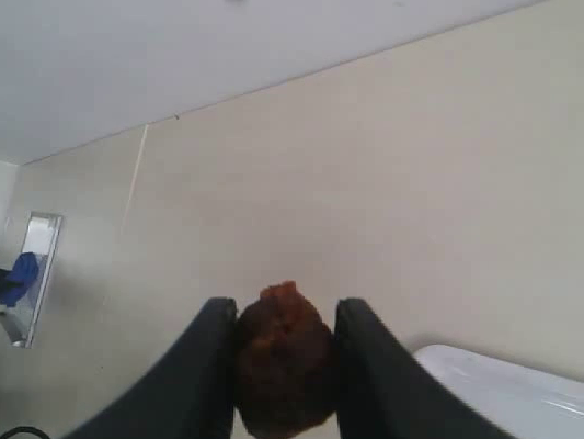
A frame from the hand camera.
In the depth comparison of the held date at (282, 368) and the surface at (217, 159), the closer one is the held date at (282, 368).
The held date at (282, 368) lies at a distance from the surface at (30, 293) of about 136.0 centimeters.
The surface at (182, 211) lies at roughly 69.1 centimeters from the camera.
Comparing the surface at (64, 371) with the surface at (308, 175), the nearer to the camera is the surface at (308, 175).
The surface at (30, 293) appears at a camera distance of 130.3 centimeters.
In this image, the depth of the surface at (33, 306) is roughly 124.9 centimeters.
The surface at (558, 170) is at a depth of 29.7 centimeters.
